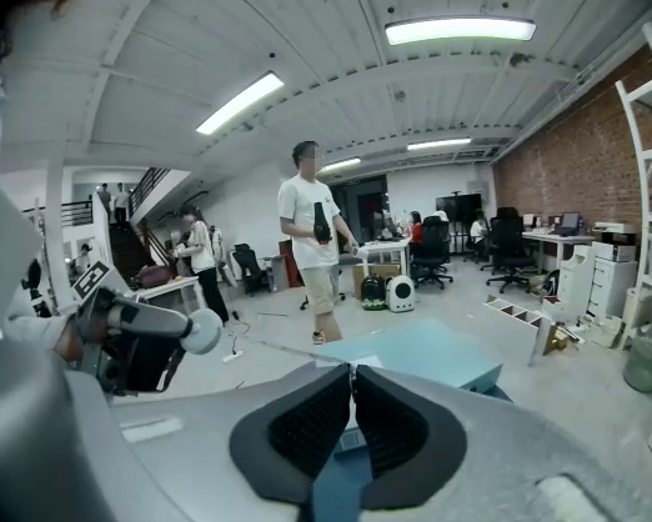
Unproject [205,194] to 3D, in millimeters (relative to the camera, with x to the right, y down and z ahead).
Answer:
(-3382, -1871, 4838)

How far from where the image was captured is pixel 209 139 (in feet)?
8.950

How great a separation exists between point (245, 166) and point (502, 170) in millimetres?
6006

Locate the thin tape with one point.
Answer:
(292, 355)

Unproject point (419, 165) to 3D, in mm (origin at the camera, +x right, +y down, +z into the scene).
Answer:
(2293, -2487, 4206)

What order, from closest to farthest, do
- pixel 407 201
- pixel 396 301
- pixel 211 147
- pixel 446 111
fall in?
1. pixel 396 301
2. pixel 446 111
3. pixel 211 147
4. pixel 407 201

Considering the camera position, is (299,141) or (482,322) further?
(299,141)

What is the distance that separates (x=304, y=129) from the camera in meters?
3.017

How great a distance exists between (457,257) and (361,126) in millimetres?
3696

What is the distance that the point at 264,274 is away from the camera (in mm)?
3985

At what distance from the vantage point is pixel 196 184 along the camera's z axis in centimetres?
432.8

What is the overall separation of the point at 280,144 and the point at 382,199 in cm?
274.4

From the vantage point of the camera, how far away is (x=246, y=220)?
4.344 m

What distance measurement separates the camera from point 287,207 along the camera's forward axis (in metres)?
1.295

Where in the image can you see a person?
(314,230)

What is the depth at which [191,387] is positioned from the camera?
127.4 centimetres

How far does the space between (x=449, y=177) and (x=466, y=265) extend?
239.4cm

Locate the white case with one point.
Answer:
[204, 331]

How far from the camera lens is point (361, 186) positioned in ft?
15.846

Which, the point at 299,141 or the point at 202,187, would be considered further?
the point at 202,187
